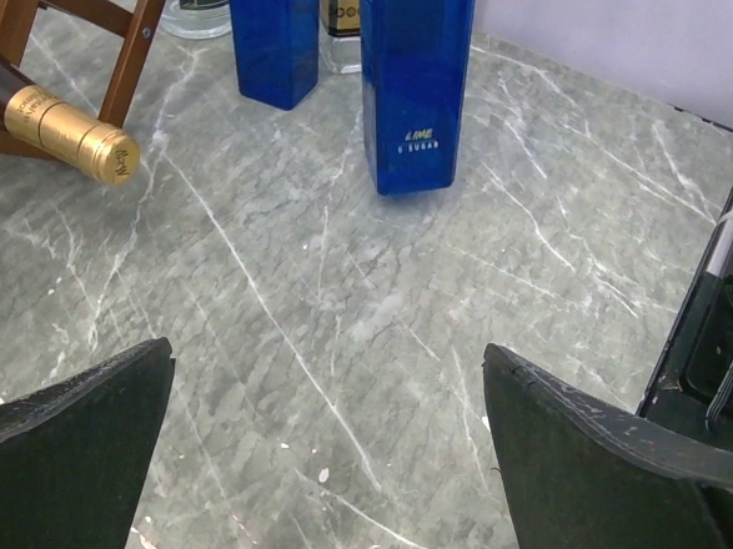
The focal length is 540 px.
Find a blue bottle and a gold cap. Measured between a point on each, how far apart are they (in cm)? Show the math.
Blue bottle: at (274, 13), depth ≈ 44.8 cm
Gold cap: at (46, 122), depth ≈ 26.9 cm
Difference in the image plane ≈ 17.3 cm
Depth difference = 44.8 - 26.9 = 17.9 cm
Total distance = √(difference in the image plane² + depth difference²) = √(17.3² + 17.9²) = 24.9 cm
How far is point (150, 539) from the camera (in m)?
0.281
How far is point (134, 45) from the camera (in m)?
0.415
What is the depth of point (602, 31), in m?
0.597
